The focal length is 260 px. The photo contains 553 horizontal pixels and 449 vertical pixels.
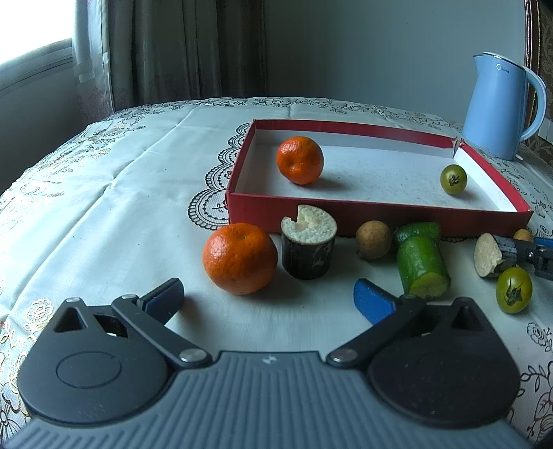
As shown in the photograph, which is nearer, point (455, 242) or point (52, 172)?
point (455, 242)

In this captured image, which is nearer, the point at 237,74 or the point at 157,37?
the point at 157,37

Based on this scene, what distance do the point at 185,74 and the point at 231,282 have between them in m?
0.863

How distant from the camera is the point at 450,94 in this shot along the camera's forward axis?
2.725 ft

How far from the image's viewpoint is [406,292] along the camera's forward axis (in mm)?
139

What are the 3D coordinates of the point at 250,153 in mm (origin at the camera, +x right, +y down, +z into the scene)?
(-23, -75, 282)

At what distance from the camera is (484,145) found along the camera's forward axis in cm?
39.7

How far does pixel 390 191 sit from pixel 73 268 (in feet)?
0.970

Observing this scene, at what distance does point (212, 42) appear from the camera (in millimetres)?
786

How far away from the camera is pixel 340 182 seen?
0.250 meters

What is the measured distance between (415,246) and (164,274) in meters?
0.165

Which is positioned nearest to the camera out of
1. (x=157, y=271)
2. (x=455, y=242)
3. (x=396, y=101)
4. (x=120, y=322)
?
(x=120, y=322)

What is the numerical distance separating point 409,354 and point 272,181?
8.37 inches

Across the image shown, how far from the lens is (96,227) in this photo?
19.7 centimetres

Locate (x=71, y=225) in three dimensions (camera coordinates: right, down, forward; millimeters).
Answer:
(-195, 5, 197)

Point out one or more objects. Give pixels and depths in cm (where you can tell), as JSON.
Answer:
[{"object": "green tomato", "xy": [514, 290]}, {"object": "loose orange", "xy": [240, 257], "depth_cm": 13.5}]

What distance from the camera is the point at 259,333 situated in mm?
129

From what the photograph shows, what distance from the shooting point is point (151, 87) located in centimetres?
64.6
